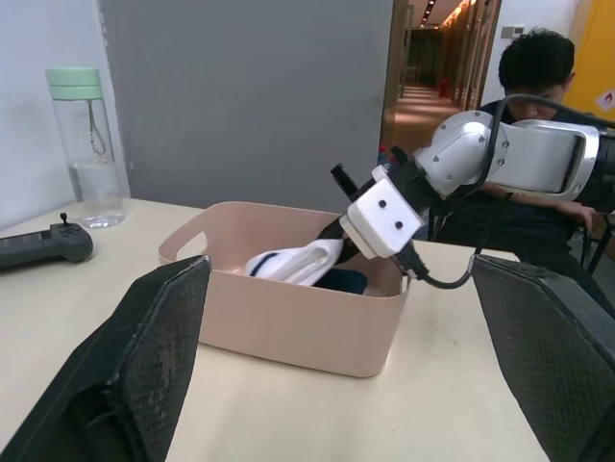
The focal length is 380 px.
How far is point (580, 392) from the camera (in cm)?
6.2
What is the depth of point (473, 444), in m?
0.29
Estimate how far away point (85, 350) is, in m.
0.06
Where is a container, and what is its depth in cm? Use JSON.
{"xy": [75, 89], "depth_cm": 59.0}
